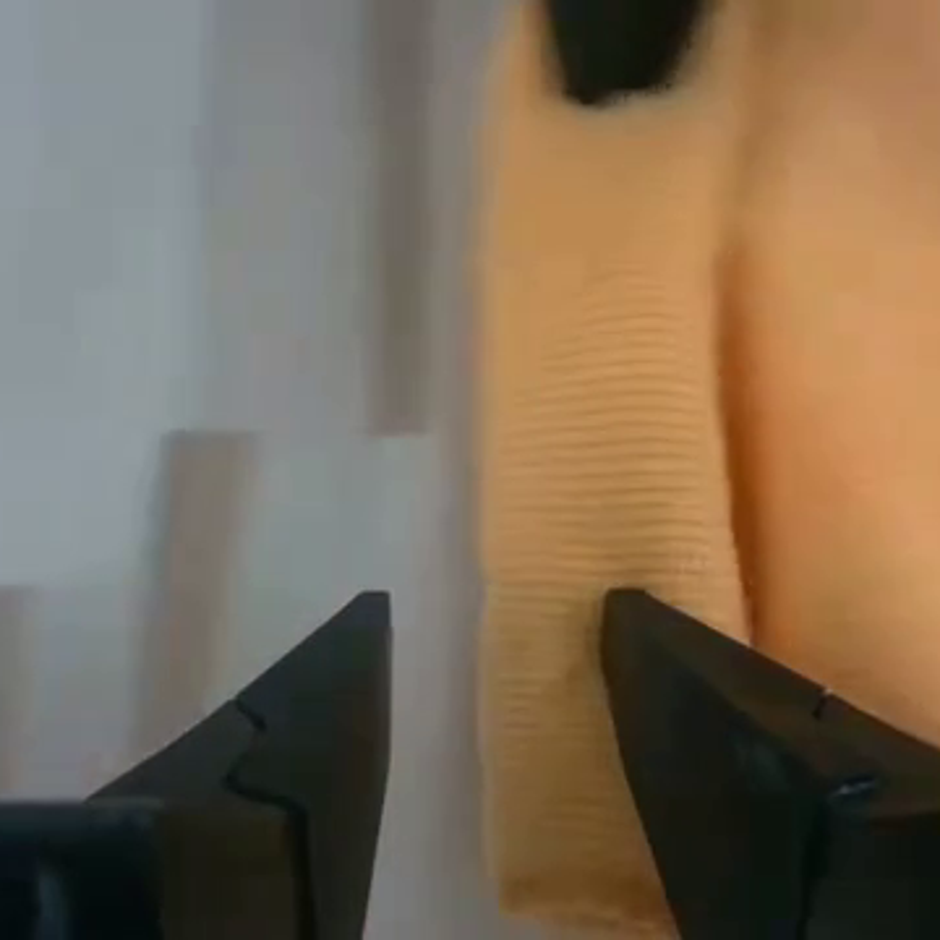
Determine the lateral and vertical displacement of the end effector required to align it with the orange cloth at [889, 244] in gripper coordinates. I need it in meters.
0.066 m right and 0.043 m up
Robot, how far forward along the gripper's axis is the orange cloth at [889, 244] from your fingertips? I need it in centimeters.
4.6 cm
